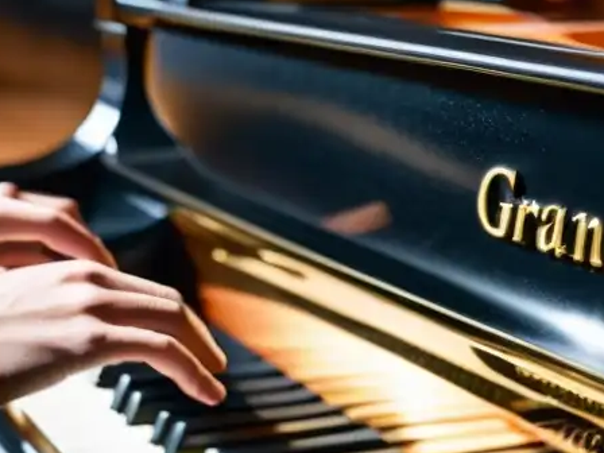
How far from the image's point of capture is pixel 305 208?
158 centimetres

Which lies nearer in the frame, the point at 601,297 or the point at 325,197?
the point at 601,297

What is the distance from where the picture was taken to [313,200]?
1.57 meters

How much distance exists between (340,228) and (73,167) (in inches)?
21.0

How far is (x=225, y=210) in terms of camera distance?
5.45 ft

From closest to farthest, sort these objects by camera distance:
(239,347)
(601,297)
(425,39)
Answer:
(601,297) → (425,39) → (239,347)

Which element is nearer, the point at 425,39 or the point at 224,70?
the point at 425,39

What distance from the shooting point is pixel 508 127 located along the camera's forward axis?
124cm

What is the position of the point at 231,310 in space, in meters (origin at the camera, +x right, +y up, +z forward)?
(-0.08, -0.10, 1.64)

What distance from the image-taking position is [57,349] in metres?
1.05

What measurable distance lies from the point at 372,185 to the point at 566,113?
0.33 m

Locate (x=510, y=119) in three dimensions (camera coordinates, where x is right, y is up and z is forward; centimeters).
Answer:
(19, 10, 124)

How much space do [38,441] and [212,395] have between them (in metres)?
0.35

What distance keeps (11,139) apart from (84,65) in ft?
11.1

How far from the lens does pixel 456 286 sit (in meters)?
1.29

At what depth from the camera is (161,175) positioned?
72.3 inches

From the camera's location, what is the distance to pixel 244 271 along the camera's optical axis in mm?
1606

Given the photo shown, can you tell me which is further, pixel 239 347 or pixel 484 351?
pixel 239 347

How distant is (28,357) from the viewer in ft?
3.43

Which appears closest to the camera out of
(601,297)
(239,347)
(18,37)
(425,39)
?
(601,297)

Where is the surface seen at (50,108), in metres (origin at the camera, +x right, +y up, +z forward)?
(-1.48, 0.69, 8.20)

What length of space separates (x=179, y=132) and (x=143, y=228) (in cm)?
17

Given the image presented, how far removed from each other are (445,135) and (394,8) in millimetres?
777
